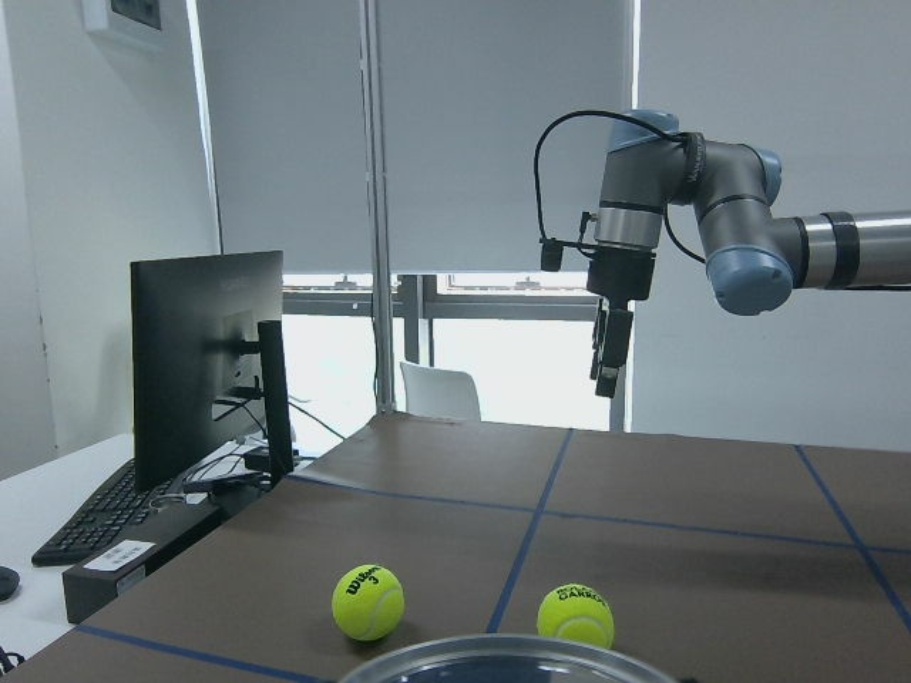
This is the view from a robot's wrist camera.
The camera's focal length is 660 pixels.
the Wilson ball seen at column 367, row 598 depth (from camera): 608 millimeters
the monitor depth (from camera): 1031 millimeters
the Wilson ball seen at column 367, row 598 - width: 67 millimeters
d(the monitor seen at column 209, row 384, the Wilson ball seen at column 367, row 598): 547 millimeters
